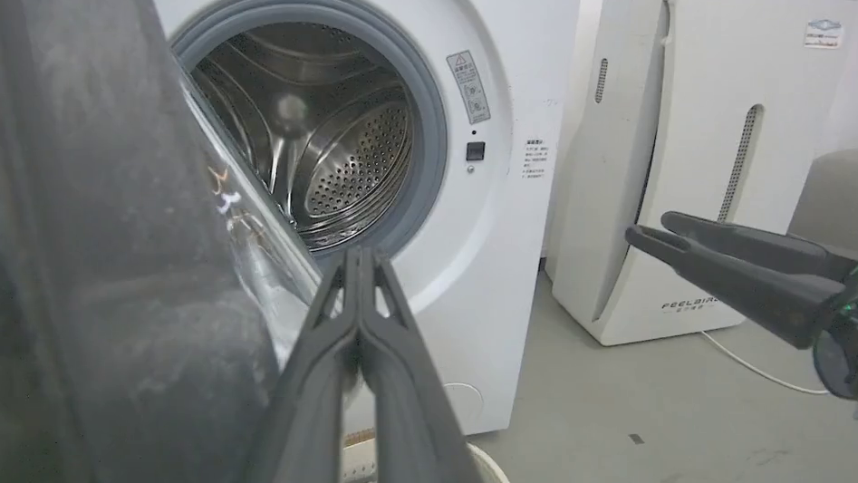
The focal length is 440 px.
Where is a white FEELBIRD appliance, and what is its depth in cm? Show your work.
Pixel: (698, 146)
Opposite edges: (580, 116), (808, 170)
Apparent span = sqrt((808 - 580)^2 + (170 - 116)^2) = 234 px
Physical span: about 40.9 cm
Depth = focal length * physical span / apparent span = 440 * 40.9 / 234 = 76.9 cm
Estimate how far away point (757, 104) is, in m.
0.69
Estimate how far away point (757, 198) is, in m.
0.77
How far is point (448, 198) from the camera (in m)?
0.54
